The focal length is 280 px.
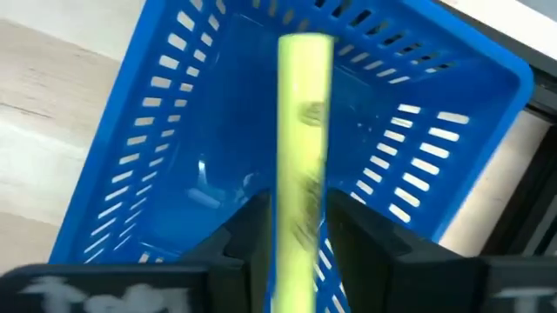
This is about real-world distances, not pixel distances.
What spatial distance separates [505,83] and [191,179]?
136 millimetres

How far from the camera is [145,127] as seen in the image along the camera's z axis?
10.0 cm

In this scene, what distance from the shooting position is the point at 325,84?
0.310 feet

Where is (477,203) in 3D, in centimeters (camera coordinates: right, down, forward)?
(12.0, 3.0, 16.7)

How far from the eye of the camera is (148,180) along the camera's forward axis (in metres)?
0.128

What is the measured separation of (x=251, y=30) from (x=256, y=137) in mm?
51

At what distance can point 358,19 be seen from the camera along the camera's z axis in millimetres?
103

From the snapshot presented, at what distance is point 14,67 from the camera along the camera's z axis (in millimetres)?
132

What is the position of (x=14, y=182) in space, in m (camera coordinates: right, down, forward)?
(-0.134, 0.014, 0.143)

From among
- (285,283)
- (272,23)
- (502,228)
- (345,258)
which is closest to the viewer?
(345,258)

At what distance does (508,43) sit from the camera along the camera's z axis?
132 mm

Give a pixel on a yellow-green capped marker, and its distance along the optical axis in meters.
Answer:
(300, 130), 0.095 meters

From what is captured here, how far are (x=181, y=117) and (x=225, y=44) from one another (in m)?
0.040

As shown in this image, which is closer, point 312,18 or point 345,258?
point 345,258

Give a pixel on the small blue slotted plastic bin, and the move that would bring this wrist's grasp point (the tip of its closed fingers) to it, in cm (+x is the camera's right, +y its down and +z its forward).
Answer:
[184, 156], offset (-5.7, -1.7, 3.3)

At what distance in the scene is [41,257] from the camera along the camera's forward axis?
0.153m

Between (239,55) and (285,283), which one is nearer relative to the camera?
(285,283)

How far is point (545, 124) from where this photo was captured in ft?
0.523
